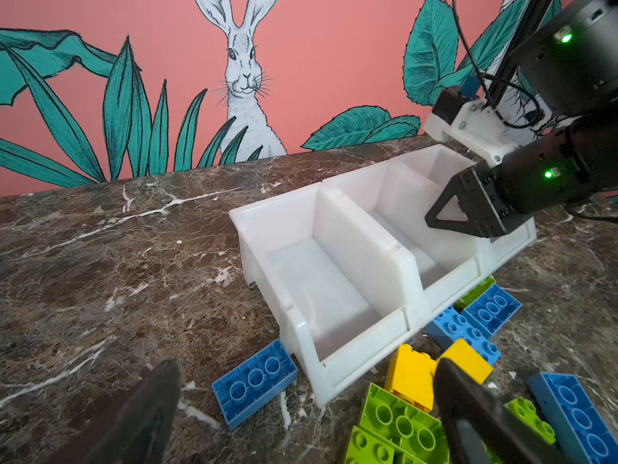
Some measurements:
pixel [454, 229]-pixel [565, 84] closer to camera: pixel [565, 84]
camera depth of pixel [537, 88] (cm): 19
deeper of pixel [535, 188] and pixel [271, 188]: pixel [271, 188]
